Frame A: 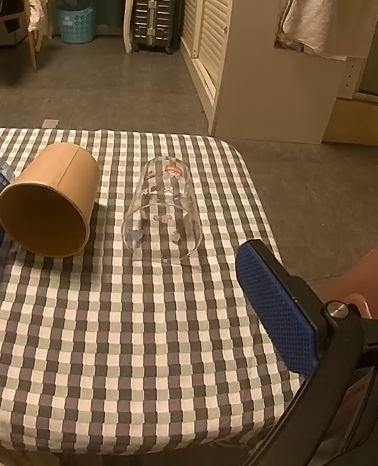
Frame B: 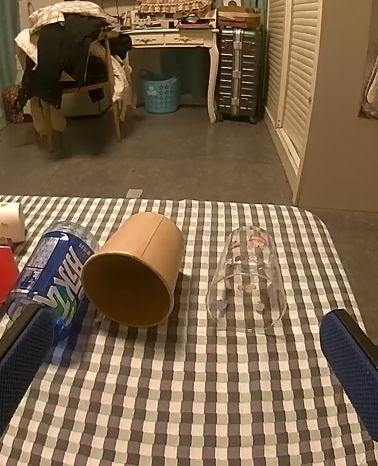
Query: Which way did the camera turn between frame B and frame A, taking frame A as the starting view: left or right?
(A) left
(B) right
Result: (A)
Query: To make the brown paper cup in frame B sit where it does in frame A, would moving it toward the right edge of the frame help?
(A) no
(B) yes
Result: (A)
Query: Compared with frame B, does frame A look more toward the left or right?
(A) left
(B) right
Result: (B)
